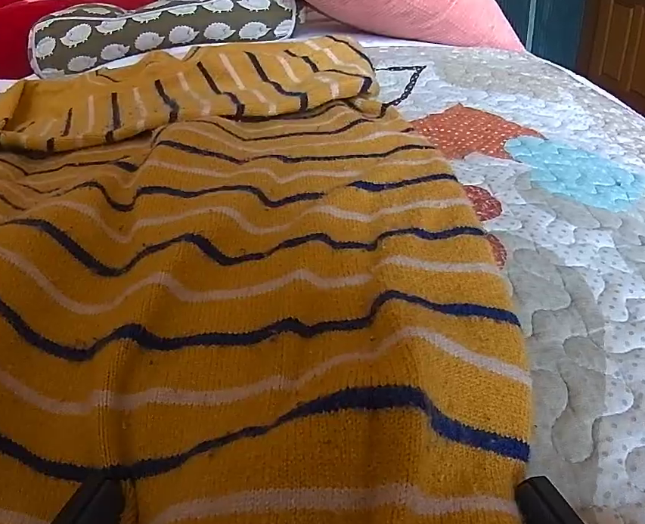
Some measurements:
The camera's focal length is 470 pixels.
- What's the depth of the spot at (624, 66) in this frame, in millimetres? No need to be exact. Answer in JSON.
- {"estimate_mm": 2140}
- From the camera, how far is the spot at (542, 405), in millimetres? No need to be exact. Answer in JSON.
- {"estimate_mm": 117}
- Looking at this photo, would you say the spot at (542, 333) is nearer to the camera than the spot at (487, 185)? Answer in JSON.
- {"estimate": true}
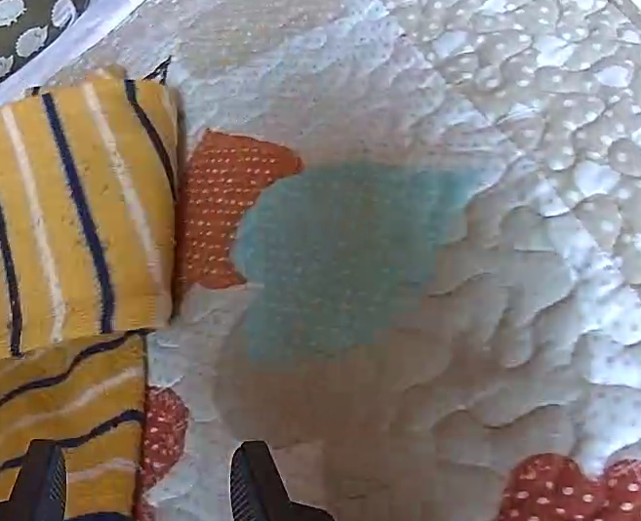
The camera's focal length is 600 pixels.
- What's the depth of the spot at (159, 360) in this frame, in millimetres? No need to be exact. Answer in JSON.
- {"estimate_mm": 225}
- From the camera, how far is the spot at (359, 68), in millimetres? No need to be exact. Answer in JSON.
- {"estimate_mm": 259}
- Looking at this photo, would you say the spot at (226, 92) is nearer to the camera than the spot at (275, 146)? Answer in JSON.
- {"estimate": false}
